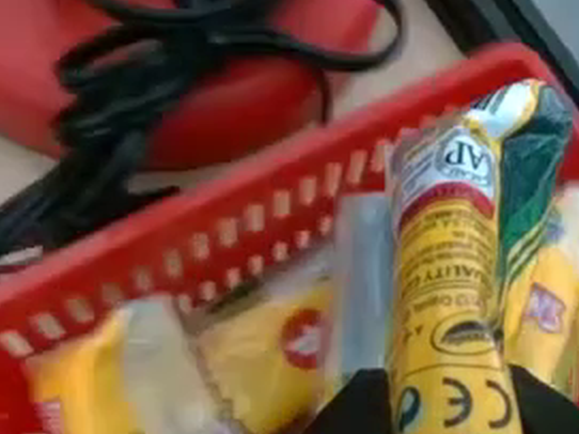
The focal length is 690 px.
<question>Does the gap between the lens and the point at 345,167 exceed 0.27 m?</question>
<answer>No.</answer>
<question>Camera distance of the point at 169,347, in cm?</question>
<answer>13.9 cm.</answer>
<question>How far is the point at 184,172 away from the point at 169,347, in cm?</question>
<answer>The distance is about 7.2 cm.</answer>
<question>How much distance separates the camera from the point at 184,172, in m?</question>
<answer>0.199 m, roughly.</answer>
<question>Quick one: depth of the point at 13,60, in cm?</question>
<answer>Maybe 18.5 cm.</answer>
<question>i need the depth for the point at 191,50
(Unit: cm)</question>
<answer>The camera is 16.9 cm from the point at 191,50.</answer>
